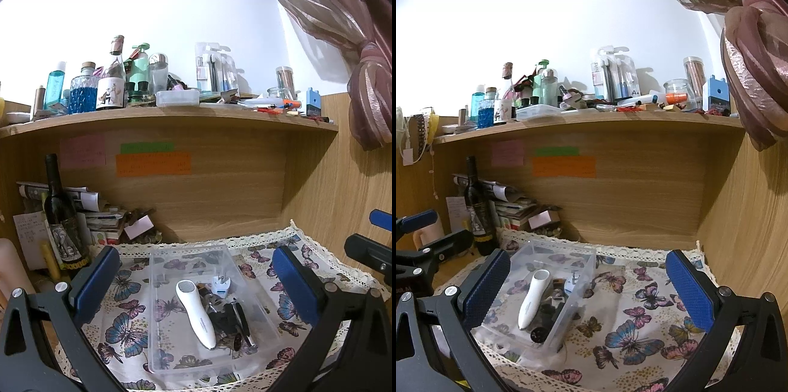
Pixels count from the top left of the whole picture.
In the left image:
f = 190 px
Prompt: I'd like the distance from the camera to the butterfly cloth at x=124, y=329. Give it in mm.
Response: 228 mm

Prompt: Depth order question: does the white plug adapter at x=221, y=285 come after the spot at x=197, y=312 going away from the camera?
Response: yes

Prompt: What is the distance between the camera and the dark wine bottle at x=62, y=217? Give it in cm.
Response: 29.0 cm

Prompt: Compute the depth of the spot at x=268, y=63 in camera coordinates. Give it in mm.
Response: 470 mm

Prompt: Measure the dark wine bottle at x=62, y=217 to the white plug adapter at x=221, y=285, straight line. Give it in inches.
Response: 13.1 in

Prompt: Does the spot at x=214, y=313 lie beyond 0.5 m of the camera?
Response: no

